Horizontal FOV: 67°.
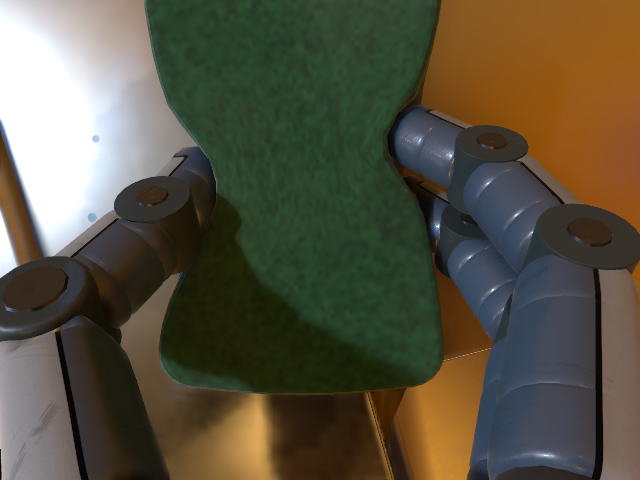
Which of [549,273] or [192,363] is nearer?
[549,273]

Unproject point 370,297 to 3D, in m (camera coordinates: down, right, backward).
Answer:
(0.013, 0.011, -0.107)

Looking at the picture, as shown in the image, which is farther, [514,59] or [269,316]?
[514,59]

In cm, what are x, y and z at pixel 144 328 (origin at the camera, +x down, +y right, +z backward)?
(2.8, -5.5, -15.1)

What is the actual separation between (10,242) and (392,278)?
0.381 ft

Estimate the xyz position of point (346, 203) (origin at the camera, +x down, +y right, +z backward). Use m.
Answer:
(-0.008, 0.006, -0.105)

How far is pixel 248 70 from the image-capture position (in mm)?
104

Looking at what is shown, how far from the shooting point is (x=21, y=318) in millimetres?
75

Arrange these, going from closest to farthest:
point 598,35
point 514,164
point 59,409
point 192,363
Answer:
point 59,409 → point 514,164 → point 192,363 → point 598,35

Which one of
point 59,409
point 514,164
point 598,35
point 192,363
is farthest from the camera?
point 598,35

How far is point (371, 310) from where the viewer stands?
10.7cm

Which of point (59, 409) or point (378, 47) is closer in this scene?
point (59, 409)

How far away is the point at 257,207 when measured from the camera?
0.106 meters

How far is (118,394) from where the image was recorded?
0.222ft

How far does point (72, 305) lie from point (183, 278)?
3.1 cm

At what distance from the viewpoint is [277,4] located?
103 mm

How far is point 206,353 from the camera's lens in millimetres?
107

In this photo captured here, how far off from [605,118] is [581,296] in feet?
0.337

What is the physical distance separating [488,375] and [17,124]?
151 millimetres

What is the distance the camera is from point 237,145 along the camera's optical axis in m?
0.105

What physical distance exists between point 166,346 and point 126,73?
0.088 m

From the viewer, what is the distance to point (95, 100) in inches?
5.83

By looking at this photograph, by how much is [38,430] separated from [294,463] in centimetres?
10.6
